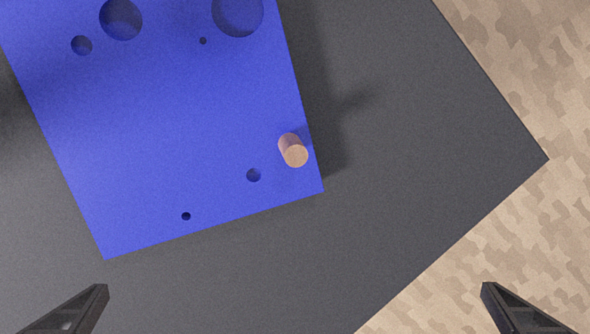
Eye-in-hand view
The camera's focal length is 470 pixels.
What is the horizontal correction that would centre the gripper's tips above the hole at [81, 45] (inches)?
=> 4.3 inches.
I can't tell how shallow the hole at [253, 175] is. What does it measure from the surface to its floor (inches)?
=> 0.2 inches.
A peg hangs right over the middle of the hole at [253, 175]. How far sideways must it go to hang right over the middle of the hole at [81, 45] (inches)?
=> 5.4 inches.
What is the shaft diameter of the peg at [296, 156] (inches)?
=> 0.6 inches.
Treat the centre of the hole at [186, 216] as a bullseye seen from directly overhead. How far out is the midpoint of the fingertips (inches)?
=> 3.2 inches.
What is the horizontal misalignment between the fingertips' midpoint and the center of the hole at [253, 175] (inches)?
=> 1.7 inches.
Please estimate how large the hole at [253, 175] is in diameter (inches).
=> 0.4 inches.
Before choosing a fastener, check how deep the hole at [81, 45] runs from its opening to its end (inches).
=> 0.3 inches.
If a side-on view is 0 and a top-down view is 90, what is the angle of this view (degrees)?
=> 68 deg.
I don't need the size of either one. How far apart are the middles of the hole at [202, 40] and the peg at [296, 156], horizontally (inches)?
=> 3.6 inches.
